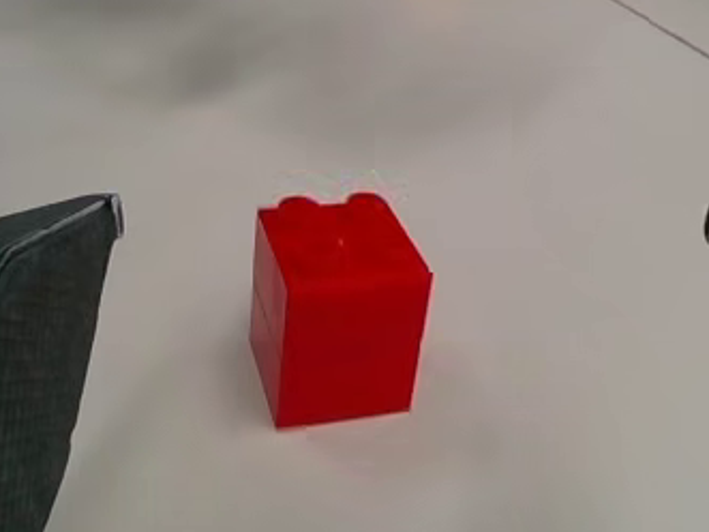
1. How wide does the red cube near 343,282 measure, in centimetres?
roughly 3.9 cm
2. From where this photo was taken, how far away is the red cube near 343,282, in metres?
roughly 0.172 m
